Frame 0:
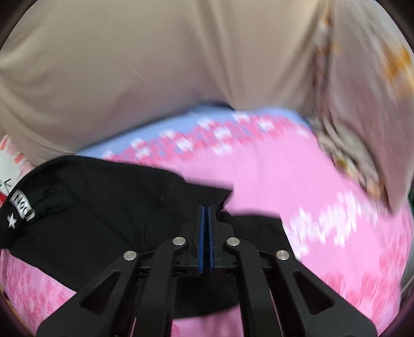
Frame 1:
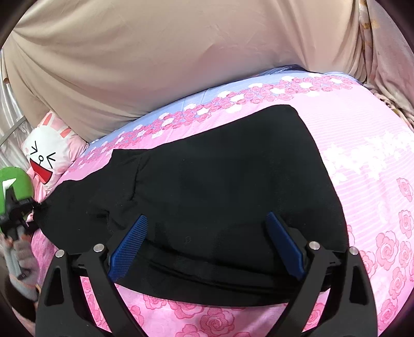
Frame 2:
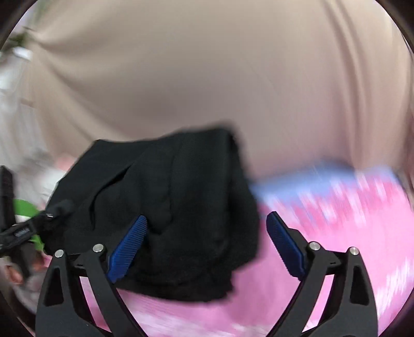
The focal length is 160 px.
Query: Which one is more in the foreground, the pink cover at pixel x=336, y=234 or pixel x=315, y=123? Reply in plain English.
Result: Of the pink cover at pixel x=336, y=234 and pixel x=315, y=123, the shallower in depth is the pink cover at pixel x=336, y=234.
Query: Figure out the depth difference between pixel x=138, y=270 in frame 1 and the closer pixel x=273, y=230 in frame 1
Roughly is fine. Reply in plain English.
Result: The front-to-back separation from pixel x=273, y=230 in frame 1 back to pixel x=138, y=270 in frame 1 is 4 cm.
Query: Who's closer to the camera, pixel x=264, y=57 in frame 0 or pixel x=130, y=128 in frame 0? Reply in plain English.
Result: In the depth comparison of pixel x=264, y=57 in frame 0 and pixel x=130, y=128 in frame 0, the closer one is pixel x=264, y=57 in frame 0.
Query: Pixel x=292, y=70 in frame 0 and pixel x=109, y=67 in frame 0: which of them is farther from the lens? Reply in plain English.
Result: Of pixel x=292, y=70 in frame 0 and pixel x=109, y=67 in frame 0, the one farther from the camera is pixel x=292, y=70 in frame 0.
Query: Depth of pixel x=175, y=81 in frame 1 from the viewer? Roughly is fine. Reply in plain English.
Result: Pixel x=175, y=81 in frame 1 appears at a camera distance of 44 cm.
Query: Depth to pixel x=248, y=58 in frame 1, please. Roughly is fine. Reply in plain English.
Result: Measured from the camera, pixel x=248, y=58 in frame 1 is 39 cm away.
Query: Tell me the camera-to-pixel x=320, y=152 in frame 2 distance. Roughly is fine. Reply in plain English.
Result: Seen from the camera, pixel x=320, y=152 in frame 2 lies at a depth of 35 cm.
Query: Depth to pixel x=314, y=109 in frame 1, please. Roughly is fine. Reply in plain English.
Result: Pixel x=314, y=109 in frame 1 appears at a camera distance of 23 cm.
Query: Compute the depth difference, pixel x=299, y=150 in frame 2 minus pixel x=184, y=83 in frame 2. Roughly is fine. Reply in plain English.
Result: Pixel x=299, y=150 in frame 2 is more remote from the camera than pixel x=184, y=83 in frame 2 by 6 cm.
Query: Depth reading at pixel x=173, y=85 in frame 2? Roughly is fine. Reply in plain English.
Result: Along the camera's viewing axis, pixel x=173, y=85 in frame 2 is 30 cm out.
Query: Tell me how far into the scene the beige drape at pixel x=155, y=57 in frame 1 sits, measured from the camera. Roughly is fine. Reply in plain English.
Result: The beige drape at pixel x=155, y=57 in frame 1 appears at a camera distance of 36 cm.
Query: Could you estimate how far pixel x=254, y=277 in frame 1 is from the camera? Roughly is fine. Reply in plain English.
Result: Along the camera's viewing axis, pixel x=254, y=277 in frame 1 is 10 cm out.
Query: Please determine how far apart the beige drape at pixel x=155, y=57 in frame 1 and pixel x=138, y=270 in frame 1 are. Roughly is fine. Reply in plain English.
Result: As the crow flies, the beige drape at pixel x=155, y=57 in frame 1 to pixel x=138, y=270 in frame 1 is 49 cm.
